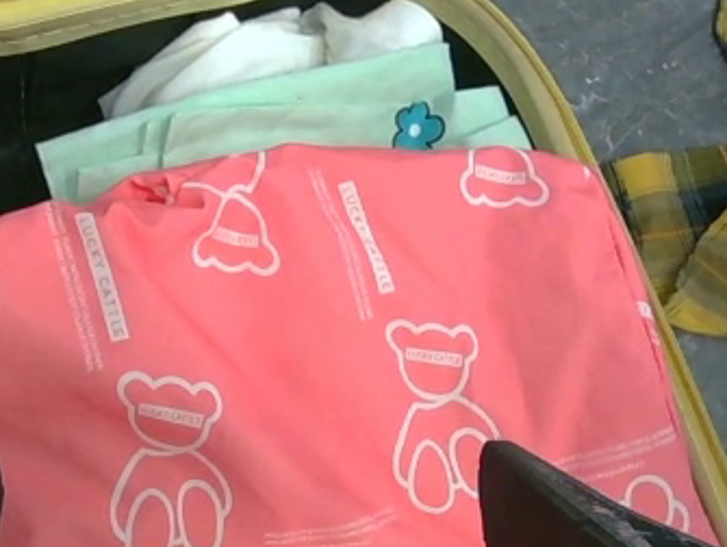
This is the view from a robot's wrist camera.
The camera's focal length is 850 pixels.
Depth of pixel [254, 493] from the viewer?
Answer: About 10 in
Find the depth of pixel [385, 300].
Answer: About 11 in
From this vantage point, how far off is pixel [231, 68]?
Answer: About 13 in
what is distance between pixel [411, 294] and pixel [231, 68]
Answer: About 5 in
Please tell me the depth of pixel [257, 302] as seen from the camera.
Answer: About 11 in
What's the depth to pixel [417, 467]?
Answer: About 11 in
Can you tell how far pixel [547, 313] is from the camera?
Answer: About 12 in
